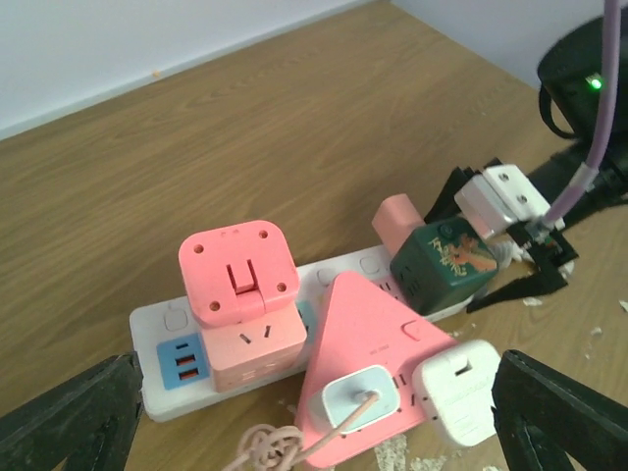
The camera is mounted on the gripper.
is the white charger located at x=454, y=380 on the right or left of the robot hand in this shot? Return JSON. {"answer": "right"}
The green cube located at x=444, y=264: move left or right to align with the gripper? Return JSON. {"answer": "left"}
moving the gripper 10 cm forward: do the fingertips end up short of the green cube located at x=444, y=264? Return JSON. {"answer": true}
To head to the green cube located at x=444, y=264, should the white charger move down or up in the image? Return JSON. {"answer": "up"}
